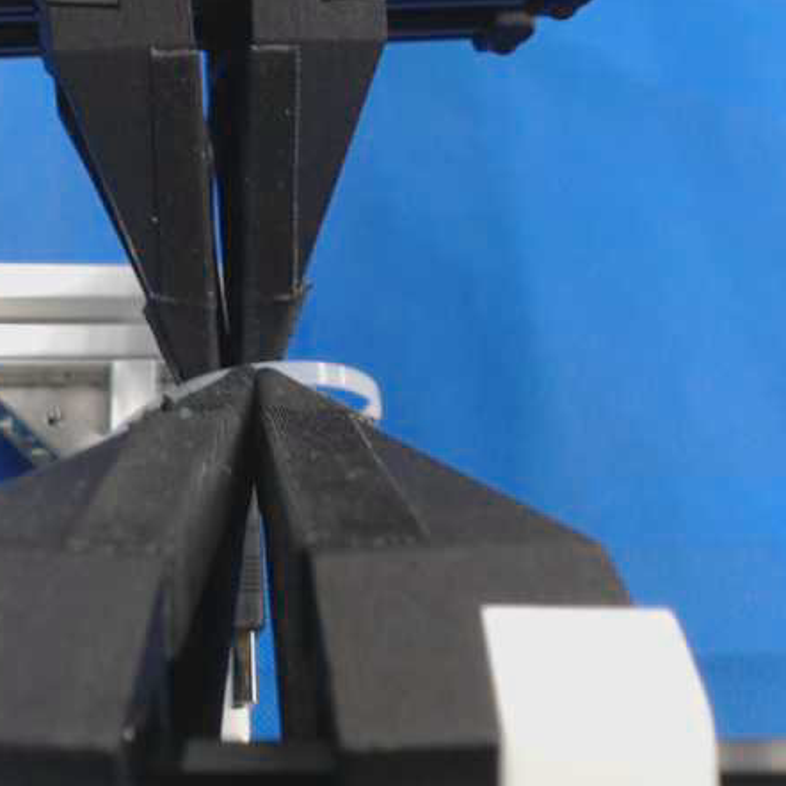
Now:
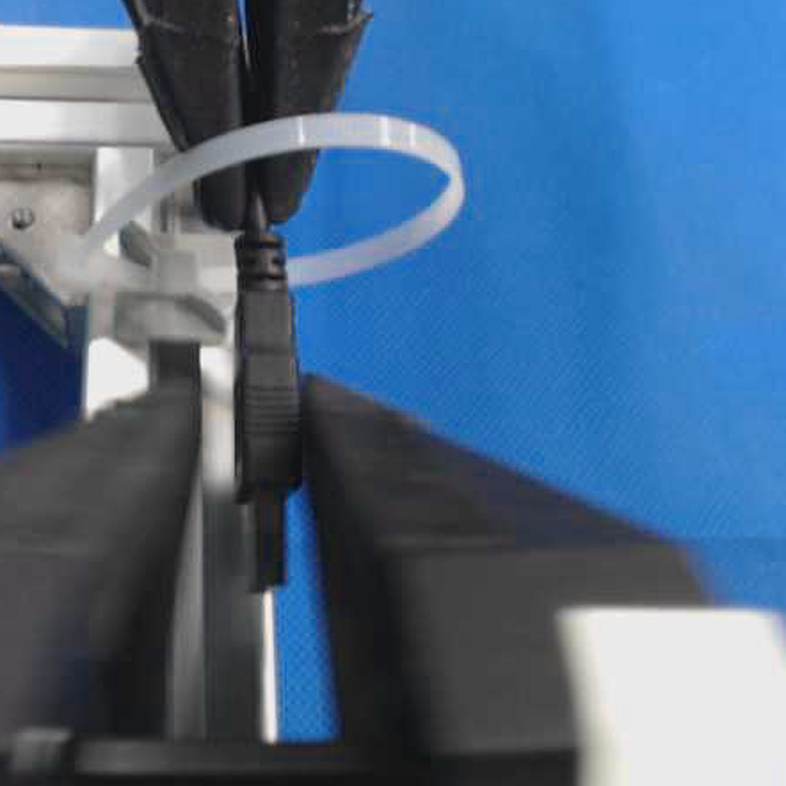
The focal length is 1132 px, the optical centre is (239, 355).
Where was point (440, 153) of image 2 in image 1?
[363, 386]
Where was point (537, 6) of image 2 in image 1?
[456, 220]
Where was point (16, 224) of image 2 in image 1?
[50, 420]
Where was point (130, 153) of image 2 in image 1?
[138, 365]
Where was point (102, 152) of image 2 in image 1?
[115, 364]
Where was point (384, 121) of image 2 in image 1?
[321, 366]
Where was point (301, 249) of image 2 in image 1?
hidden
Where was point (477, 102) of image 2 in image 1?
[408, 302]
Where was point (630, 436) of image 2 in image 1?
hidden
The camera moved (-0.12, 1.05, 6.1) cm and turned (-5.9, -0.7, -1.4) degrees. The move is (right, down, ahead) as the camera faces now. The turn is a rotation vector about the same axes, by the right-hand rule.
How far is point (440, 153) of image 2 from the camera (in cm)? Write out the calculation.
Same point in image 1: (363, 386)
Lens distortion: small
Without the rotation = (363, 386) rotated by (5.9, 0.7, 1.4) degrees = (378, 272)
Disparity in y = 272 - 153 = 119 px
Pixels from centre = 272 - 355 = -83 px
Depth = (focal length · move down - pixels from centre · move ahead) / disparity = (1132 · 1.05 - (-83) · 6.1) / 119 = (1188.6 - (-506.3)) / 119 = 1694.9 / 119 = 14.2 cm
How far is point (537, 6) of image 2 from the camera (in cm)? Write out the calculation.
Same point in image 1: (456, 220)
Lens distortion: small
Without the rotation = (456, 220) rotated by (5.9, 0.7, 1.4) degrees = (479, 105)
Disparity in y = 105 - 6 = 99 px
Pixels from centre = 105 - 355 = -250 px
Depth = (focal length · move down - pixels from centre · move ahead) / disparity = (1132 · 1.05 - (-250) · 6.1) / 99 = (1188.6 - (-1525)) / 99 = 2713.6 / 99 = 27.4 cm
